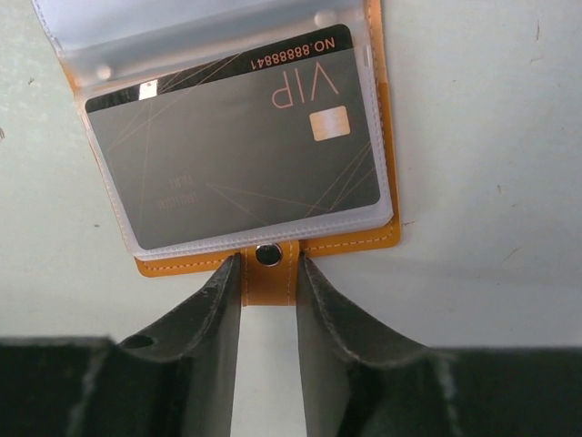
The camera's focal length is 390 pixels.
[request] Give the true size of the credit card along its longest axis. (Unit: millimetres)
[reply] ~84 mm
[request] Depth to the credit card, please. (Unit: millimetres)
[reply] ~123 mm
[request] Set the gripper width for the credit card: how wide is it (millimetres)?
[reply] ~54 mm
